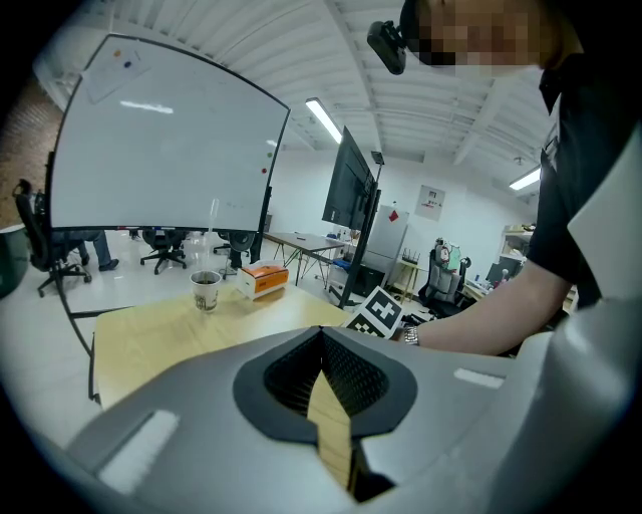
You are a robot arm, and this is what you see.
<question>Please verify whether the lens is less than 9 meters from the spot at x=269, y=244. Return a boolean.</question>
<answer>True</answer>
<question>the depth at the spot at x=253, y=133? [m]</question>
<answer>That's 0.69 meters.</answer>
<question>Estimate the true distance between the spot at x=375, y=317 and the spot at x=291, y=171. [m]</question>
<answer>4.27 meters or so.</answer>
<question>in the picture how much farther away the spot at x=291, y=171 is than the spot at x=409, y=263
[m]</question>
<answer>1.44 meters behind.</answer>
